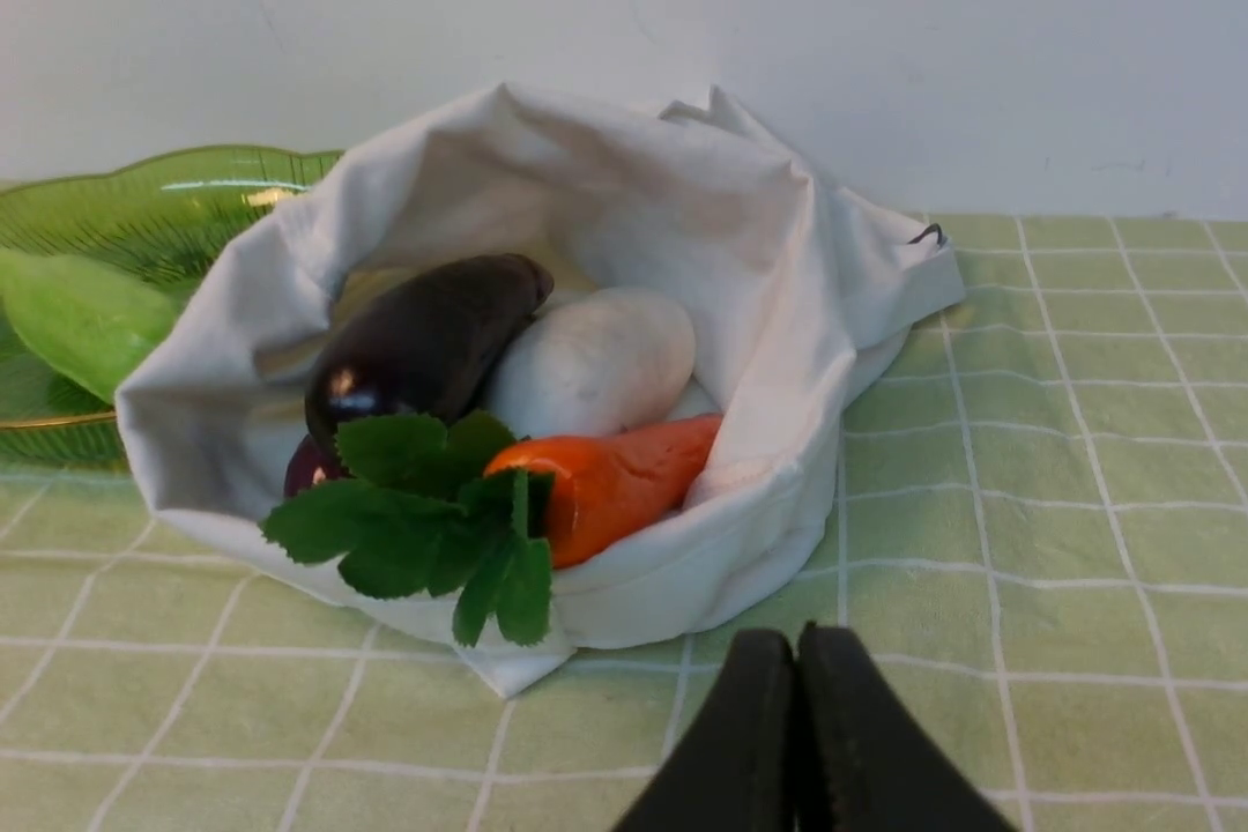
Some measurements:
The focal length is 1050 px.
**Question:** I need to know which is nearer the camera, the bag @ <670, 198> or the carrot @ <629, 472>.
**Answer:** the carrot

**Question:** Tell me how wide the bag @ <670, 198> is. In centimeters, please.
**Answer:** It measures about 20.6 centimeters.

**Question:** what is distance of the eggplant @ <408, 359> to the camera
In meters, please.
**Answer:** Maybe 0.302 meters.

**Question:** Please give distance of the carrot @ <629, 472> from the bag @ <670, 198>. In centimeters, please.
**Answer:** The distance is about 11.6 centimeters.

